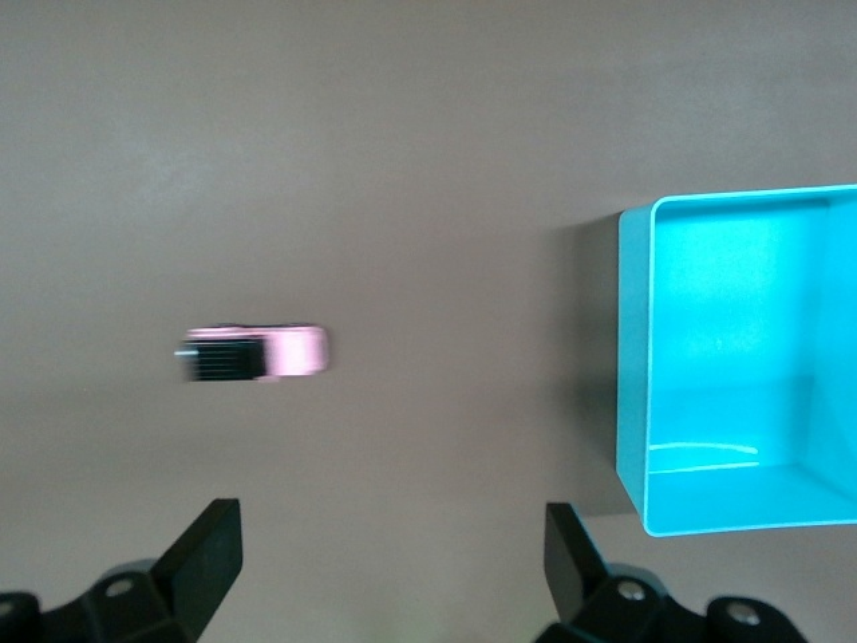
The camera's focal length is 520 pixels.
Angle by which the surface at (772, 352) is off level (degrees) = 0
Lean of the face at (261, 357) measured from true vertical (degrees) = 83
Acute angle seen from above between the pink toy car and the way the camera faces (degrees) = 86
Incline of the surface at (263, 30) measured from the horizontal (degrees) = 0
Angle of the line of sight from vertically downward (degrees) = 12
